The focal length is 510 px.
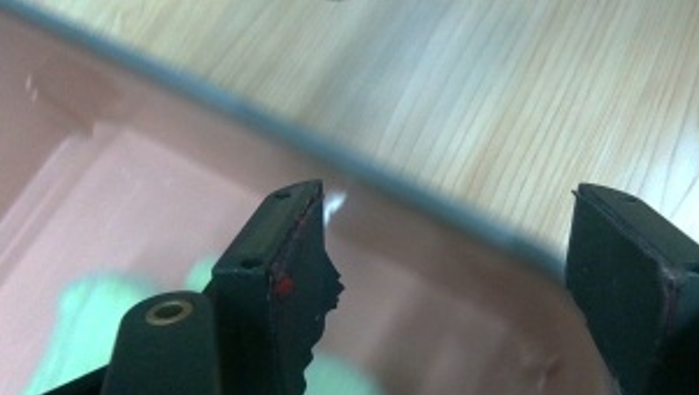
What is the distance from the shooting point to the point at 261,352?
0.256 feet

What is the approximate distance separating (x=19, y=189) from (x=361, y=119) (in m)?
0.164

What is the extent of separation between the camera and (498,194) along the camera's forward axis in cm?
21.1

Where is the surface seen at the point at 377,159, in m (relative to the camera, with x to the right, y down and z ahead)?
(0.013, -0.017, 0.228)

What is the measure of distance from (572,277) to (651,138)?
139mm

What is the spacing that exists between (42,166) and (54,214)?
26mm

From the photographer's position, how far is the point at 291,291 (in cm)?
8.5

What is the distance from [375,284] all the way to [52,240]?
152 mm

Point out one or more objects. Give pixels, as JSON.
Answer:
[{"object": "glove", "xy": [107, 319]}]

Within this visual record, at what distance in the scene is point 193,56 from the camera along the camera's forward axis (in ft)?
0.885

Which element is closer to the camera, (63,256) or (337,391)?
(337,391)

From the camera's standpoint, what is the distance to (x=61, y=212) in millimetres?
250

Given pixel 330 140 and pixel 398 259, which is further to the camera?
pixel 330 140

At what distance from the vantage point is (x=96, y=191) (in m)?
0.250

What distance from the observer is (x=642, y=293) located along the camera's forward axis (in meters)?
0.075

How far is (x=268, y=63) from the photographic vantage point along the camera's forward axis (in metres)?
0.259

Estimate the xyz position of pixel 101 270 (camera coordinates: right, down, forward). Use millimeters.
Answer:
(-110, 33, 236)

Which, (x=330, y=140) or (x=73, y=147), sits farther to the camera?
(x=73, y=147)
